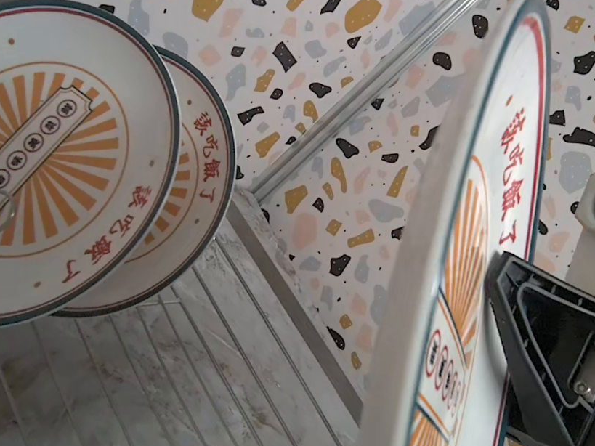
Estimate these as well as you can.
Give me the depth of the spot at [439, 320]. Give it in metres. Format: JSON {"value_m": 0.138}
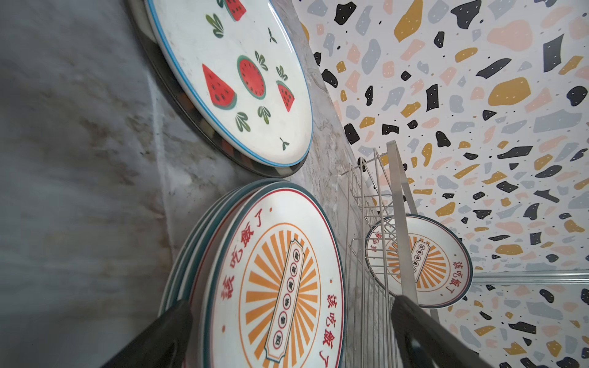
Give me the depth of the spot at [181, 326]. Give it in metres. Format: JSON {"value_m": 0.085}
